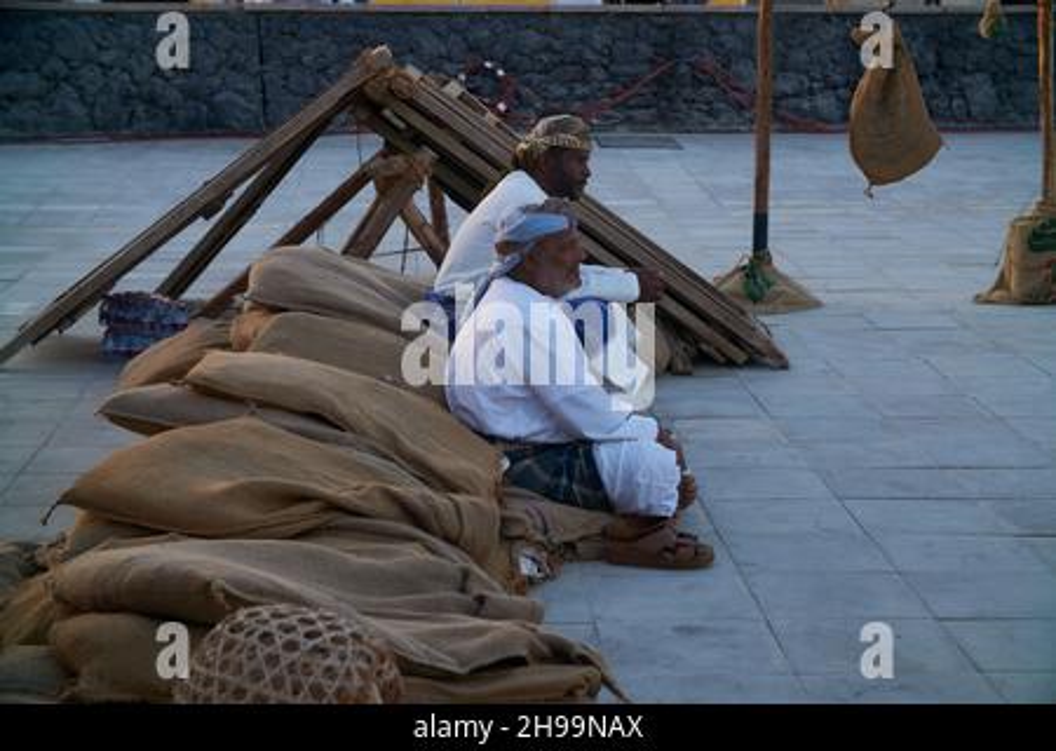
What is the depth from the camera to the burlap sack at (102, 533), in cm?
482.4
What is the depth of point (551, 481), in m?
5.957
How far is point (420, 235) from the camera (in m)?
9.164
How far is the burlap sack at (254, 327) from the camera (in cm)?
679.3
